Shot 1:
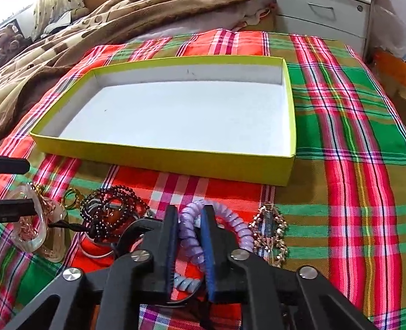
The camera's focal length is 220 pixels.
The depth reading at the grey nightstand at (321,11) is 58.8 cm.
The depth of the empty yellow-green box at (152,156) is 16.9 cm.
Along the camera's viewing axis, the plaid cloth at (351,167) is 15.9 cm out.
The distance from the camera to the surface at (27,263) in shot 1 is 13.9 cm.
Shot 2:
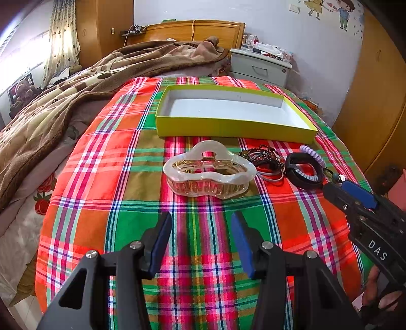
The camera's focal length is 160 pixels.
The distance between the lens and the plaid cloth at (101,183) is 16.4 cm.
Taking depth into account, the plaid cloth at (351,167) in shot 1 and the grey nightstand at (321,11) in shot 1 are 77.5 cm apart.
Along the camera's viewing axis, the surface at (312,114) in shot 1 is 20.3 cm out.
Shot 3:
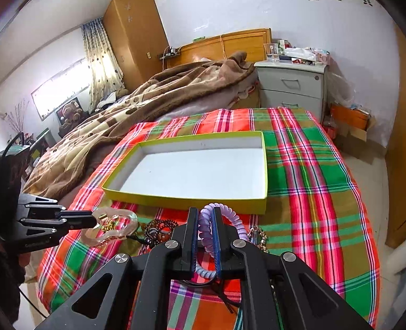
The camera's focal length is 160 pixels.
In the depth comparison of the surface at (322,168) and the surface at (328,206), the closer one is the surface at (328,206).
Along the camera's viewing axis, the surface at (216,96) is 71.9 cm out.
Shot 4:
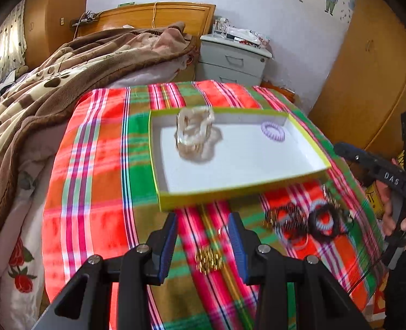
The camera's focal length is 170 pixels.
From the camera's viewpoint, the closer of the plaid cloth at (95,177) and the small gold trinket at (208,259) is the small gold trinket.
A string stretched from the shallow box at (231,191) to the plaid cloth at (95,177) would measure 16.8 cm.
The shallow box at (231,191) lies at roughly 17.3 cm from the camera.
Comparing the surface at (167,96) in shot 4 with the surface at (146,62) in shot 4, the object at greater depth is the surface at (146,62) in shot 4.
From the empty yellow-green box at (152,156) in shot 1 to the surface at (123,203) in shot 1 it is 4.3 cm.
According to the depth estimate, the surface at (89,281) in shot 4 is 4.6 cm from the camera.
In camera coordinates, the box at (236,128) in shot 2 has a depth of 21.9 cm.
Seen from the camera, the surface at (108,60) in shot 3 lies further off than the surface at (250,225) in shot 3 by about 165.4 cm.
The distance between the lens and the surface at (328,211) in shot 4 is 20.3 cm.
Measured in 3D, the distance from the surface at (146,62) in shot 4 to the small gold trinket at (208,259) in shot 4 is 61.5 cm.
